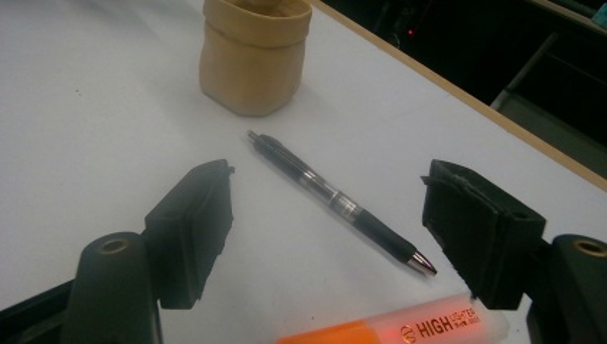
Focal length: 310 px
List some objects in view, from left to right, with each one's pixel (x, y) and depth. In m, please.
beige cup: [252, 53]; 0.205 m
black pen: [272, 149]; 0.212 m
orange highlighter: [460, 318]; 0.149 m

